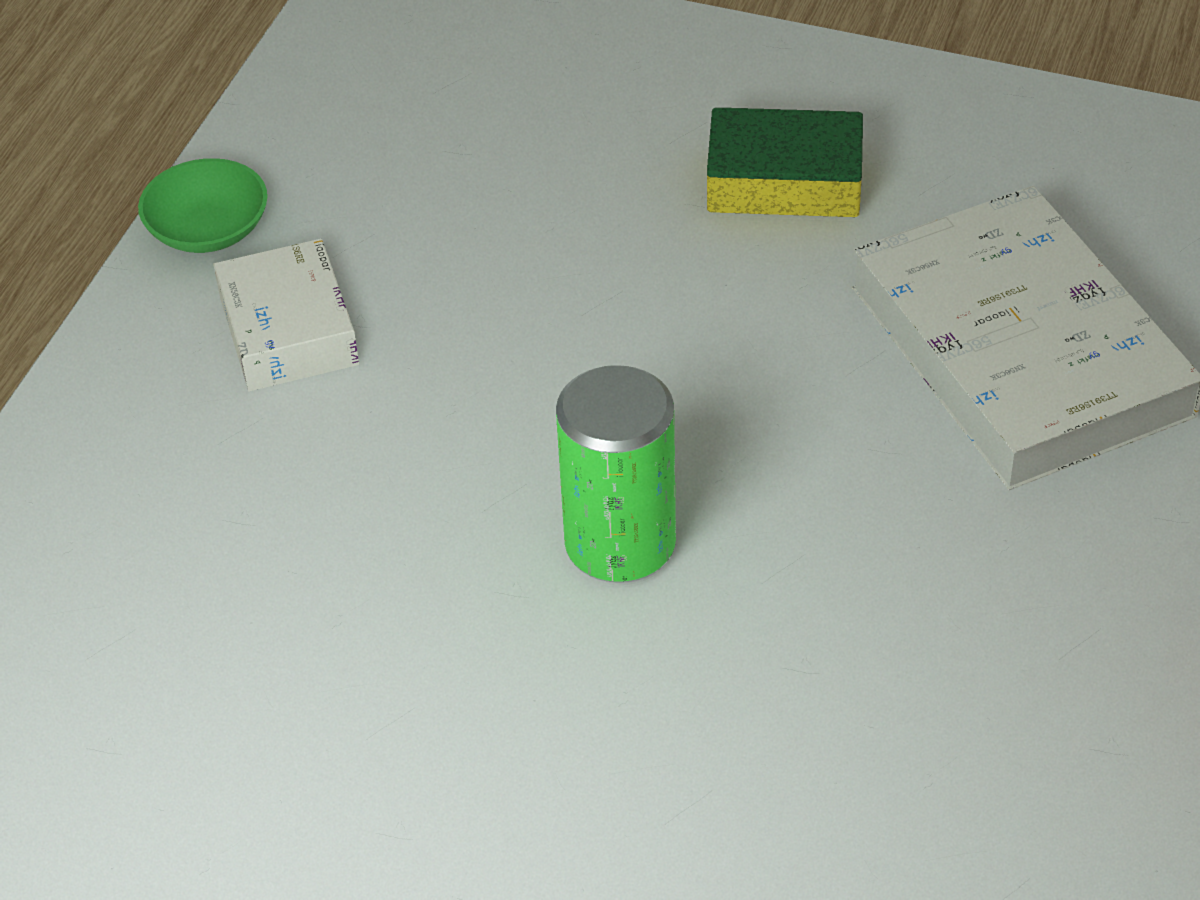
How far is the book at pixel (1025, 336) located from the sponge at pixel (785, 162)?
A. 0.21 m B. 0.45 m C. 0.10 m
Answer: A
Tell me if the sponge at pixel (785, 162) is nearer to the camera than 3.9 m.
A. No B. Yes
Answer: B
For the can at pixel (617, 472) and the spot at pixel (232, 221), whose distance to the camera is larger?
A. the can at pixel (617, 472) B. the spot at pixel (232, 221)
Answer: B
